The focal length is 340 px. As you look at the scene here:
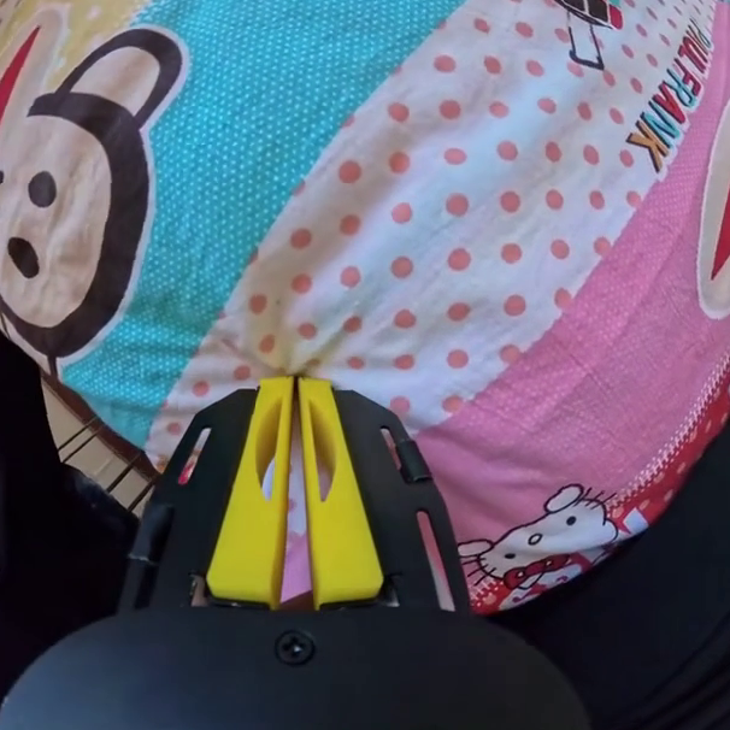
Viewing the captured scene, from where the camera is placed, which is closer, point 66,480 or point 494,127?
point 494,127

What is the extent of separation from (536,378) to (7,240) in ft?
0.806

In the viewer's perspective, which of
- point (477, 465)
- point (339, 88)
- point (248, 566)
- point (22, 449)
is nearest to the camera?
point (248, 566)

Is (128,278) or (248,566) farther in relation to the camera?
(128,278)

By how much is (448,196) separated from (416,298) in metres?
0.038

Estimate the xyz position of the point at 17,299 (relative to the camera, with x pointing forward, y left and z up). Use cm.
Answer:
(10.8, 17.1, 3.8)

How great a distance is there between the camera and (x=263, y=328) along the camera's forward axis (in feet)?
0.417

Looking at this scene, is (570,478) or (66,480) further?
(66,480)

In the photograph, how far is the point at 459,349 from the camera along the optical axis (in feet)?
0.414

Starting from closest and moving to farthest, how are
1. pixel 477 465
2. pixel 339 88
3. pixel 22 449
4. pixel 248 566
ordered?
1. pixel 248 566
2. pixel 339 88
3. pixel 477 465
4. pixel 22 449

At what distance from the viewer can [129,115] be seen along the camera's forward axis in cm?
8.8

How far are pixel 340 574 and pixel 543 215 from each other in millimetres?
132

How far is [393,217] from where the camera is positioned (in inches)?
4.52

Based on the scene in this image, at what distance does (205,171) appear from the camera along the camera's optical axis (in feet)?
0.324

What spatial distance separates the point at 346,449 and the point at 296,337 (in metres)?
0.056

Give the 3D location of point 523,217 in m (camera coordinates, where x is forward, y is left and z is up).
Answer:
(0.114, -0.060, 0.054)

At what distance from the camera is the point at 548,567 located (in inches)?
6.32

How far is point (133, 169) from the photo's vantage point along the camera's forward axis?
96 mm

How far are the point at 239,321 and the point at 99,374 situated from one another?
0.081 metres

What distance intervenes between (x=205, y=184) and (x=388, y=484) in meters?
0.112

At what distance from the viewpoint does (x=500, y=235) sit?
116 mm

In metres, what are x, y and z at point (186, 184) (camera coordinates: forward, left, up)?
(0.100, 0.060, 0.066)

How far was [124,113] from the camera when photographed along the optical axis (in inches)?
3.44
